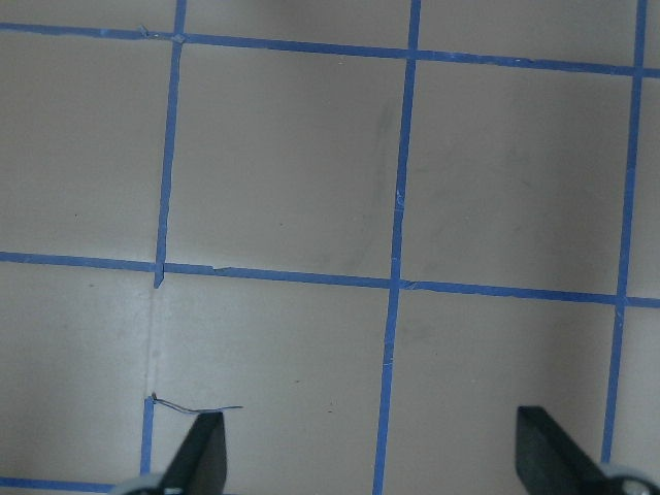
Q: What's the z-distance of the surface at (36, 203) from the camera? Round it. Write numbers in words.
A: Fifty centimetres
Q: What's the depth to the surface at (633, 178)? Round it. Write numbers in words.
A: Fifty centimetres
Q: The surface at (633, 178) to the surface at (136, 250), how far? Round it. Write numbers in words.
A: Fifty-two centimetres
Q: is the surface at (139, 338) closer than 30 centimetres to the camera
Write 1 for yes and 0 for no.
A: 0
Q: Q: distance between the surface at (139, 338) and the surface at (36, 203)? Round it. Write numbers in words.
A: Eighteen centimetres
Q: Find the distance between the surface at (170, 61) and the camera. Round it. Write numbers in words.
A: Fifty centimetres
